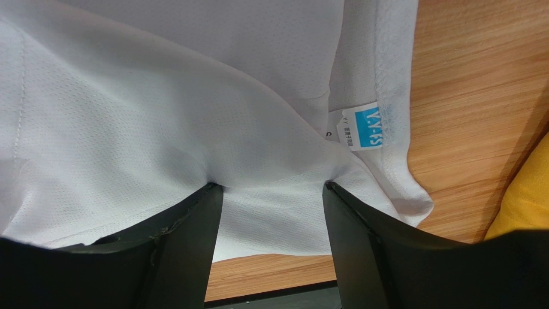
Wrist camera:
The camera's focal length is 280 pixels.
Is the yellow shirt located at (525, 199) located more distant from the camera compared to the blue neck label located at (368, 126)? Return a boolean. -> True
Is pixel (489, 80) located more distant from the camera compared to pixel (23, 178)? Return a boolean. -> False
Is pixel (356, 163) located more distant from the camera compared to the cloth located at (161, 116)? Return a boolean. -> True
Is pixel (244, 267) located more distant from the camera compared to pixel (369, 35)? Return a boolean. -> True
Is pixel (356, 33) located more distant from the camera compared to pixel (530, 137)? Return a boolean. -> False
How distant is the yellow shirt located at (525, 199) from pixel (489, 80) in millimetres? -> 93
